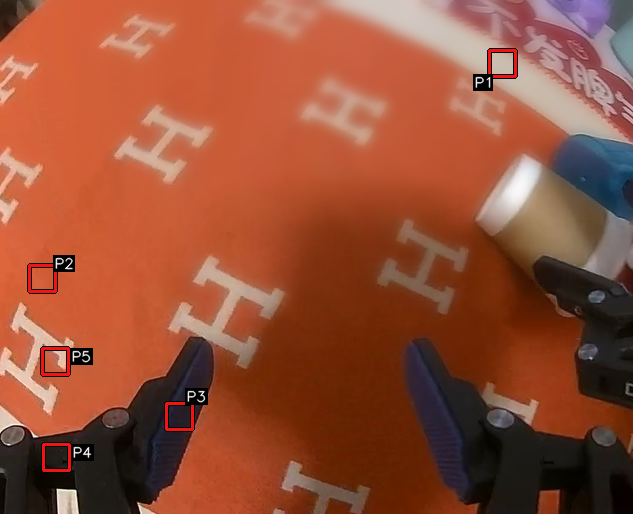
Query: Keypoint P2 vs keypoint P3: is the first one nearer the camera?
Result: no
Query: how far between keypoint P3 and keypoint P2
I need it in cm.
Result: Looks like 16 cm.
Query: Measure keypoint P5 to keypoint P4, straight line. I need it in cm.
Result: Best guess: 14 cm.
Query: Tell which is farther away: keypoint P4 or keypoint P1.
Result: It's keypoint P1.
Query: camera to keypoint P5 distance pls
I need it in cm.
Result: It's about 17 cm away.
